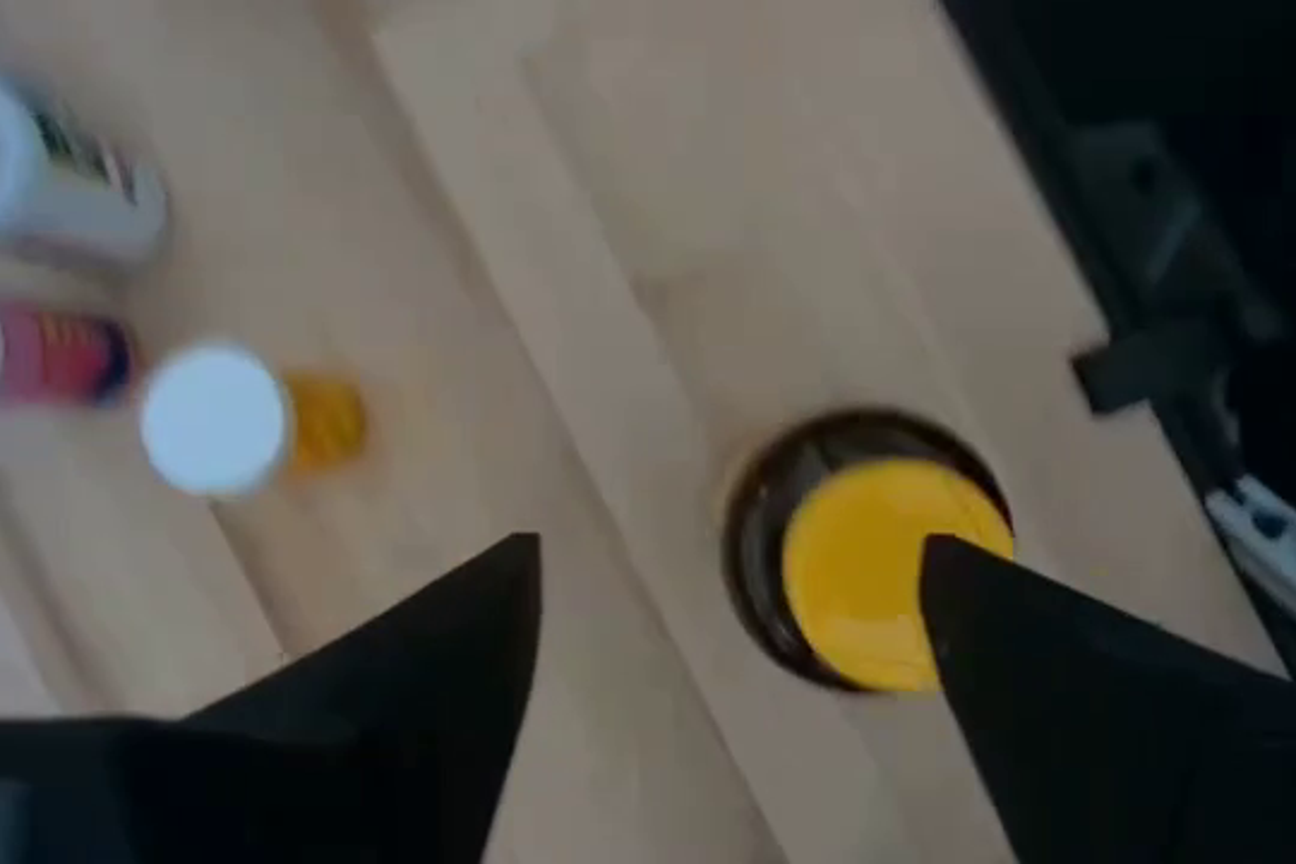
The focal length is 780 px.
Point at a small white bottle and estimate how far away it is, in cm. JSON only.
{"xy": [25, 183], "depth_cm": 23.9}
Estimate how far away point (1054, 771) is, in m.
0.076
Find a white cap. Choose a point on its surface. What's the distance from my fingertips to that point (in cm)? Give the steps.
Where the fingertips would meet: pixel (744, 575), depth ≈ 11.0 cm
White cap: pixel (217, 418), depth ≈ 23.3 cm
Ahead = object depth - fingertip depth = 23.3 - 11.0 = 12.3 cm
Right of the fingertips ≈ -14.8 cm
Down from the fingertips ≈ -2.5 cm
Total distance = √(ahead² + right² + down²) = √(12.3² + (-14.8)² + (-2.5)²) = 19.4 cm
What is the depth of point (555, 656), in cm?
29.8
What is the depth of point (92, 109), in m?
0.301
